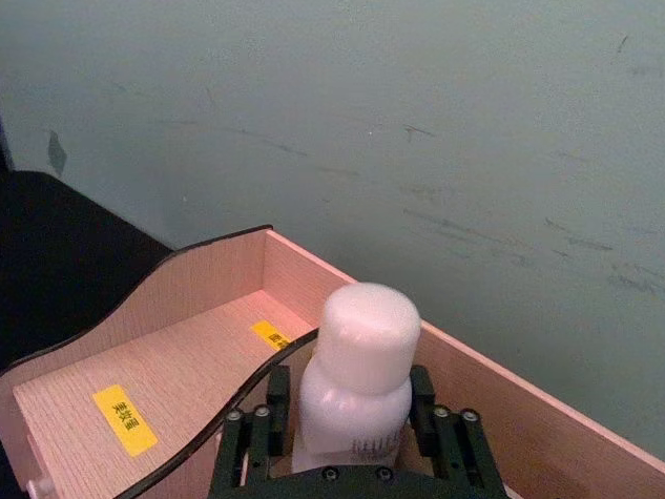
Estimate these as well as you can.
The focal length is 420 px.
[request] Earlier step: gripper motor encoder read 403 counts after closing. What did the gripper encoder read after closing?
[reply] 403 counts
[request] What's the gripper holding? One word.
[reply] bottle
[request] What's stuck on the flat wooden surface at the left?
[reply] yellow labels with dark writing
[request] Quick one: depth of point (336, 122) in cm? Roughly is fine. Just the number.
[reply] 33
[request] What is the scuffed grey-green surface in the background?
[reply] a wall
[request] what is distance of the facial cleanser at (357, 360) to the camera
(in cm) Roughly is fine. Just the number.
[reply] 14
